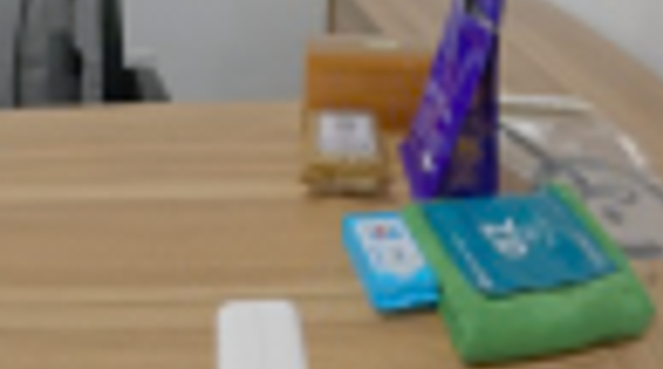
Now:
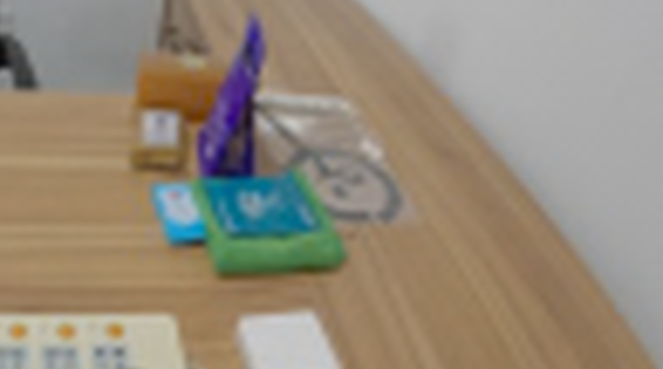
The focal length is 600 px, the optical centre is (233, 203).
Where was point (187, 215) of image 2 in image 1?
[405, 263]
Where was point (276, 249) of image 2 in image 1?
[558, 310]
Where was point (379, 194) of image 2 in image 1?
[662, 217]
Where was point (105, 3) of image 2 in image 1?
[258, 38]
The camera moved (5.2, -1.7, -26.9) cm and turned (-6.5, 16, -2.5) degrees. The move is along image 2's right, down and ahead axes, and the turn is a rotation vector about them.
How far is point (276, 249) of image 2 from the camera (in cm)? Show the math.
In image 1: (558, 310)
Lens distortion: too large to triangulate
Estimated depth ≈ 63.0 cm
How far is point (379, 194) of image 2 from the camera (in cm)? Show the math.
In image 1: (662, 217)
Lens distortion: too large to triangulate
Estimated depth ≈ 78.7 cm
